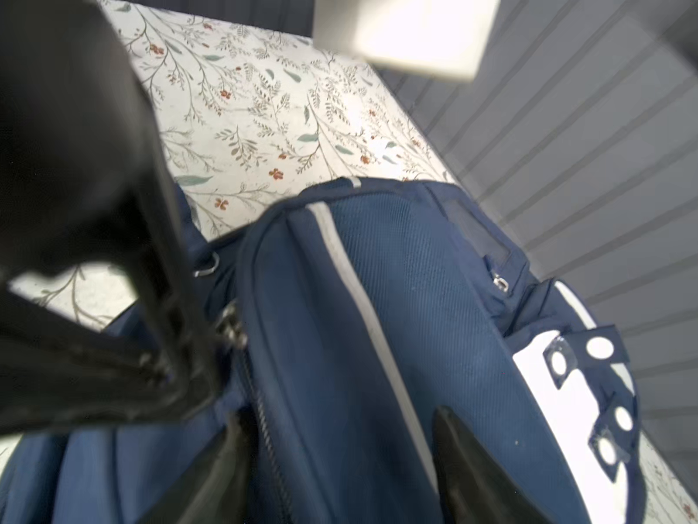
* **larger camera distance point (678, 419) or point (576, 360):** point (678, 419)
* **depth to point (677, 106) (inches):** 13.8
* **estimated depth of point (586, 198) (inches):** 17.2
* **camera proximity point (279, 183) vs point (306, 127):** point (279, 183)
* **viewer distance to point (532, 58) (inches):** 17.2
